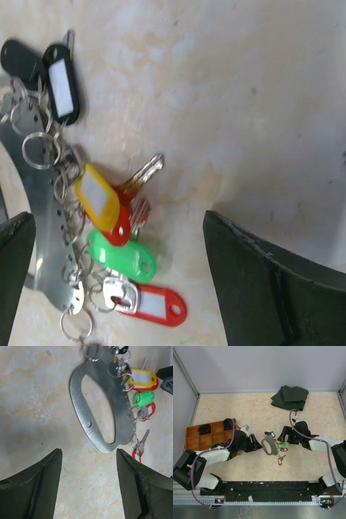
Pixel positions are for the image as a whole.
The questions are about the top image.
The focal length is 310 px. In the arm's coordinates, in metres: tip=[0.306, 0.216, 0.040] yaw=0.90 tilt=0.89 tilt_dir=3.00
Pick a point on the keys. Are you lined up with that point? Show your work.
Keys: at (125, 261)
Going straight down, the gripper lands at: (140, 209)
Error right in the picture ≈ -0.009 m
Error up in the picture ≈ -0.031 m
Picture right, in the arm's axes = (cos(yaw), sin(yaw)) = (cos(0.90), sin(0.90)) = (0.622, 0.783)
Picture up, in the arm's axes = (-sin(yaw), cos(yaw)) = (-0.783, 0.622)
Move = error right × picture right + error up × picture up = -0.009 × (0.622, 0.783) + (-0.031) × (-0.783, 0.622) = (0.019, -0.026) m
New position = tip + move = (0.306, 0.216) + (0.019, -0.026) = (0.325, 0.190) m
Distance to move = √(0.019² + (-0.026)²) = 0.032 m
Lined up (within 0.02 m)? 0.032 ≥ 0.02, so no
